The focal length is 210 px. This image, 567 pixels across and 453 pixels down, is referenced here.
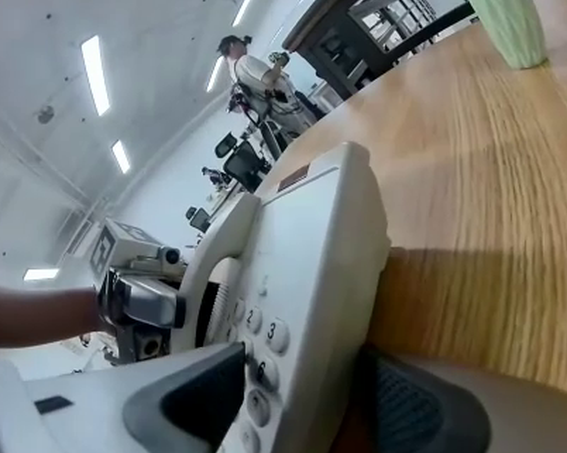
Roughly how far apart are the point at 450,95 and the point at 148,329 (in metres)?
0.41

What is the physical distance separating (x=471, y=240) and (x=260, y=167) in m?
2.56

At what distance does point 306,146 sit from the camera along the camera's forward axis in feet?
1.87

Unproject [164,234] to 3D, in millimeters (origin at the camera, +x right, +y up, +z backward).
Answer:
(-2705, -172, -4534)

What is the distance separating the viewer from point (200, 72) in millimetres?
4457

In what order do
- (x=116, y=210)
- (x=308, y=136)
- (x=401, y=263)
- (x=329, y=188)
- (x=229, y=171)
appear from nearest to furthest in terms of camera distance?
(x=329, y=188), (x=401, y=263), (x=308, y=136), (x=229, y=171), (x=116, y=210)

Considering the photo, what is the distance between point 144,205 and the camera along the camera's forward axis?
4421 millimetres

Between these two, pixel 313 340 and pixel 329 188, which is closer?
pixel 313 340

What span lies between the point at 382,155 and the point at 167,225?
5.16 metres

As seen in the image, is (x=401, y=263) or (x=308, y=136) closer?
(x=401, y=263)

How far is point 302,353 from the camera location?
0.07 meters

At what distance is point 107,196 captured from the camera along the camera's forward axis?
13.296 ft

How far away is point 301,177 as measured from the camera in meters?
0.12

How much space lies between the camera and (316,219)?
94mm

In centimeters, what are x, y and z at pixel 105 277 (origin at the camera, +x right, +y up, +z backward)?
(-18.8, -5.1, -18.6)

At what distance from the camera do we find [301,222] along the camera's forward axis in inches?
3.99

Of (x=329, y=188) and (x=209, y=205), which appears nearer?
(x=329, y=188)

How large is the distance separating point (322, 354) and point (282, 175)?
1.790 feet

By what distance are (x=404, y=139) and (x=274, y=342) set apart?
0.23 m

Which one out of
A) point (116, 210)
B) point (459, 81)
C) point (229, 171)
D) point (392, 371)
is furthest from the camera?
point (116, 210)

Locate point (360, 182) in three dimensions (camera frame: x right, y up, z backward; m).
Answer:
(0.035, 0.020, -0.093)

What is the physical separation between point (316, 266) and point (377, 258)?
0.117 feet

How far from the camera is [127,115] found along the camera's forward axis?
3.54 m
